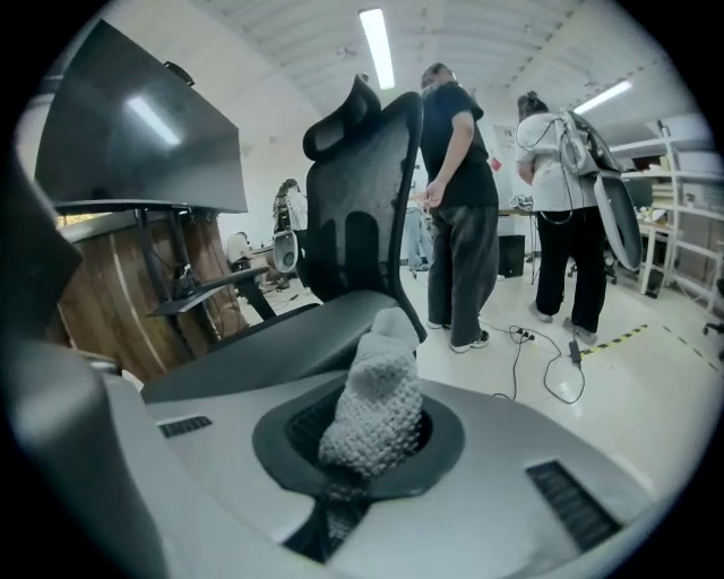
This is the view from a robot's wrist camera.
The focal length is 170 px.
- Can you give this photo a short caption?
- People standing in a busy workshop
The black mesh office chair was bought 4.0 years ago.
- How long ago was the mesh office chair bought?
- 4.0 years ago
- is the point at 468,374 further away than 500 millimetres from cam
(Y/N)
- Y
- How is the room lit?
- Brightly, by ceiling strip lights
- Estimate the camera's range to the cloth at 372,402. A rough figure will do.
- Estimated at 73 millimetres.
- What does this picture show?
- A fisheye view of a bright indoor workspace with a black mesh office chair, a large dark screen, several people and a grey textured object in the foreground.
